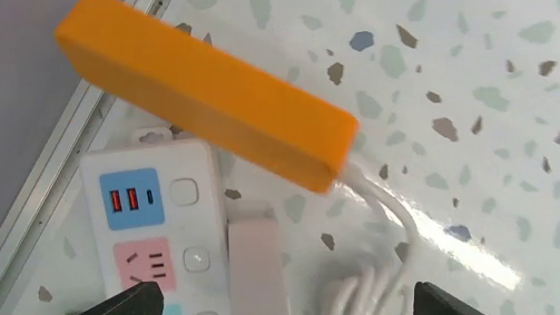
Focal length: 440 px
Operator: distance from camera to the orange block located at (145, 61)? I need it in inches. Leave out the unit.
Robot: 8.4
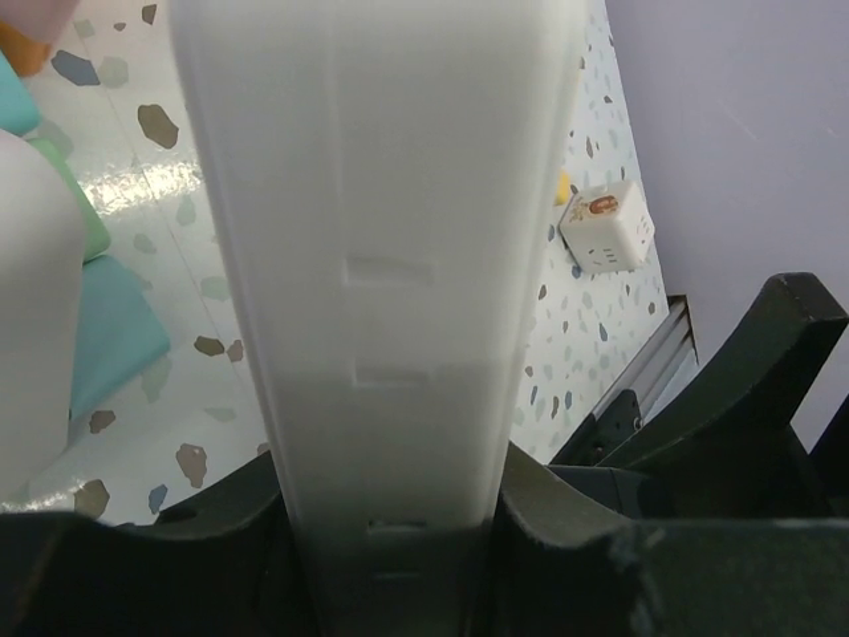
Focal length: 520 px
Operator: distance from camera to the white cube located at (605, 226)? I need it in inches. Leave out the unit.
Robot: 16.4
